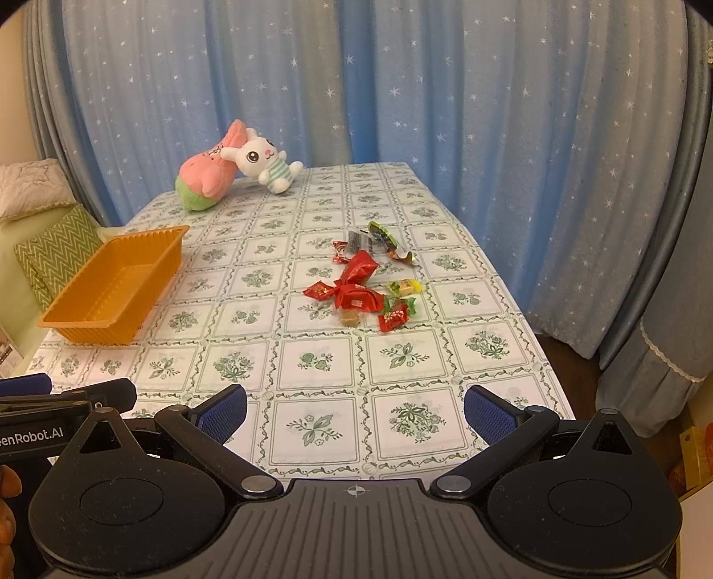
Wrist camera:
1. depth from camera for point 105,192
[centimeters] Roughly is fine. Number only.
121
2. Judging from the image, how far is point 300,199 from point 291,106? [centimeters] Roughly is fine. Number only.
44
3. Going by depth from the camera, is point 300,199 the nearer one relative to point 512,332?
no
4. Let me know the depth of point 472,140. [centimeters] Roughly is fine. Number only.
88
5. camera to point 291,106 distance pls
[centimeters] Roughly is fine. Number only.
91
6. Find out if point 401,177 is farther than 160 cm from the camera
no
7. How far away from the viewer does point 156,66 sit? [centimeters] Roughly is fine. Number only.
79
